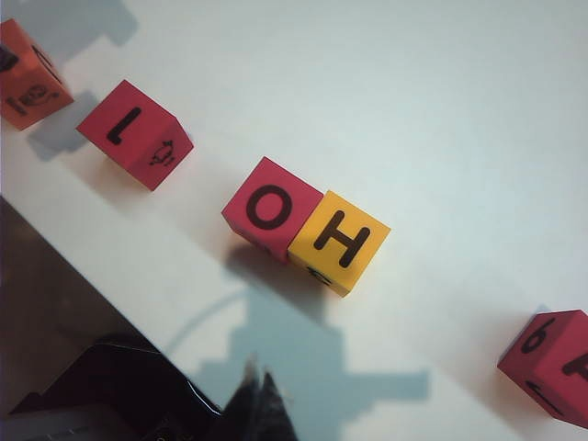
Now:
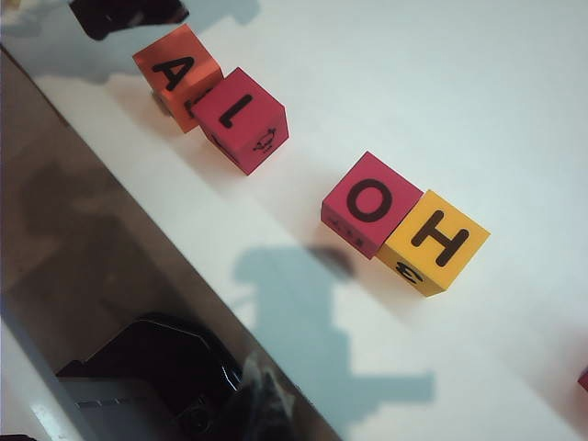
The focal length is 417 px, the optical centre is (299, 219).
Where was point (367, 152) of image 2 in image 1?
[264, 158]
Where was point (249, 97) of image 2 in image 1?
[138, 110]
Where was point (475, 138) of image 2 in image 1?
[381, 131]
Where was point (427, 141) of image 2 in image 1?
[334, 139]
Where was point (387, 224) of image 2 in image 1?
[289, 230]
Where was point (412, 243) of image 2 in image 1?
[315, 246]
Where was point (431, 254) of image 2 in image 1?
[334, 256]
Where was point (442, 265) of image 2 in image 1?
[345, 266]
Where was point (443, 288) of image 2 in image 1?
[348, 290]
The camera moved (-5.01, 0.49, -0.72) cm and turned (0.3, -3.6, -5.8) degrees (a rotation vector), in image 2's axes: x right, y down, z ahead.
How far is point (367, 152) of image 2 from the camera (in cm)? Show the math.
Match in image 1: (264, 158)
Lens distortion: small
With the camera's turn undone = (264, 158) rotated by (-0.3, 3.6, 5.8) degrees = (296, 159)
Parallax in x = 296 − 367 = -71 px
Pixels from centre = 296 − 299 = -3 px
Depth = (focal length × move right − pixels from centre × move ahead) ÷ parallax = (417 × (-5.01) − (-3) × (-0.72)) ÷ (-71) = (-2089.17 − 2.16) ÷ (-71) = -2091.33 ÷ (-71) = 29.5 cm
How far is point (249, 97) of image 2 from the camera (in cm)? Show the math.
Match in image 1: (138, 110)
Lens distortion: small
With the camera's turn undone = (138, 110) rotated by (-0.3, 3.6, 5.8) degrees = (179, 101)
Parallax in x = 179 − 249 = -70 px
Pixels from centre = 179 − 299 = -120 px
Depth = (focal length × move right − pixels from centre × move ahead) ÷ parallax = (417 × (-5.01) − (-120) × (-0.72)) ÷ (-70) = (-2089.17 − 86.4) ÷ (-70) = -2175.57 ÷ (-70) = 31.1 cm
